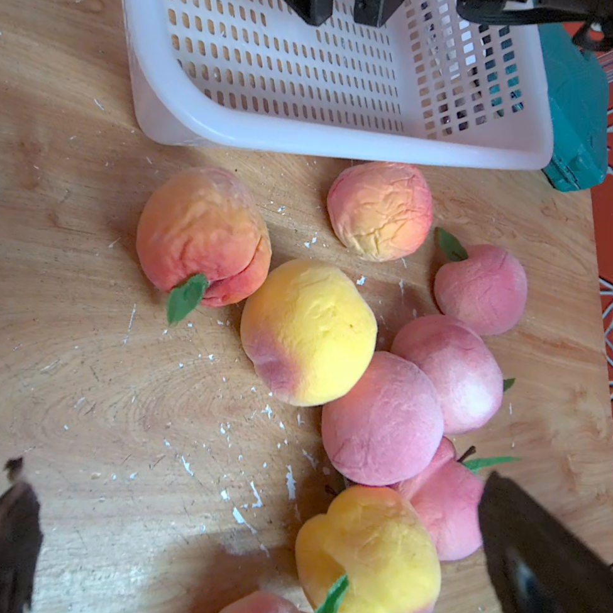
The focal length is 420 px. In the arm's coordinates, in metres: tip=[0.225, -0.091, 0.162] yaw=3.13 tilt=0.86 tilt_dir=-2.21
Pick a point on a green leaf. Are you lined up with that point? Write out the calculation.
Green leaf: at (189, 293)
Going straight down, the gripper lands at: (79, 420)
Error right in the image ~ 0.040 m
Error up in the image ~ 0.059 m
Image right, in the arm's axes = (cos(yaw), sin(yaw)) = (cos(3.13), sin(3.13)) = (-1.000, 0.012)
Image up, in the arm's axes = (-sin(yaw), cos(yaw)) = (-0.012, -1.000)
Move = error right * image right + error up * image up = 0.040 * (-1.000, 0.012) + 0.059 * (-0.012, -1.000) = (-0.041, -0.059) m
New position = tip + move = (0.225, -0.091) + (-0.041, -0.059) = (0.184, -0.150) m
Distance to move = sqrt((-0.041)**2 + (-0.059)**2) = 0.072 m
Lined up (within 0.02 m)? 0.072 >= 0.02, so no
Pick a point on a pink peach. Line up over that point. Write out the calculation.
Pink peach: at (378, 201)
Going straight down, the gripper lands at: (79, 420)
Error right in the image ~ 0.172 m
Error up in the image ~ 0.125 m
Image right, in the arm's axes = (cos(yaw), sin(yaw)) = (cos(3.13), sin(3.13)) = (-1.000, 0.012)
Image up, in the arm's axes = (-sin(yaw), cos(yaw)) = (-0.012, -1.000)
Move = error right * image right + error up * image up = 0.172 * (-1.000, 0.012) + 0.125 * (-0.012, -1.000) = (-0.173, -0.123) m
New position = tip + move = (0.225, -0.091) + (-0.173, -0.123) = (0.052, -0.214) m
Distance to move = sqrt((-0.173)**2 + (-0.123)**2) = 0.212 m
Lined up to begin with (within 0.02 m)? 0.212 >= 0.02, so no
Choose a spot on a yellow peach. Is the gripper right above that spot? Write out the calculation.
Yellow peach: at (307, 316)
Going straight down, the gripper lands at: (79, 420)
Error right in the image ~ 0.096 m
Error up in the image ~ 0.049 m
Image right, in the arm's axes = (cos(yaw), sin(yaw)) = (cos(3.13), sin(3.13)) = (-1.000, 0.012)
Image up, in the arm's axes = (-sin(yaw), cos(yaw)) = (-0.012, -1.000)
Move = error right * image right + error up * image up = 0.096 * (-1.000, 0.012) + 0.049 * (-0.012, -1.000) = (-0.097, -0.048) m
New position = tip + move = (0.225, -0.091) + (-0.097, -0.048) = (0.128, -0.139) m
Distance to move = sqrt((-0.097)**2 + (-0.048)**2) = 0.108 m
Lined up (within 0.02 m)? 0.108 >= 0.02, so no
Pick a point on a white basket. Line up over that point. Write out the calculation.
White basket: at (428, 91)
Going straight down, the gripper lands at: (79, 420)
Error right in the image ~ 0.294 m
Error up in the image ~ 0.259 m
Image right, in the arm's axes = (cos(yaw), sin(yaw)) = (cos(3.13), sin(3.13)) = (-1.000, 0.012)
Image up, in the arm's axes = (-sin(yaw), cos(yaw)) = (-0.012, -1.000)
Move = error right * image right + error up * image up = 0.294 * (-1.000, 0.012) + 0.259 * (-0.012, -1.000) = (-0.297, -0.255) m
New position = tip + move = (0.225, -0.091) + (-0.297, -0.255) = (-0.072, -0.346) m
Distance to move = sqrt((-0.297)**2 + (-0.255)**2) = 0.391 m
Lined up to begin with (within 0.02 m)? 0.391 >= 0.02, so no
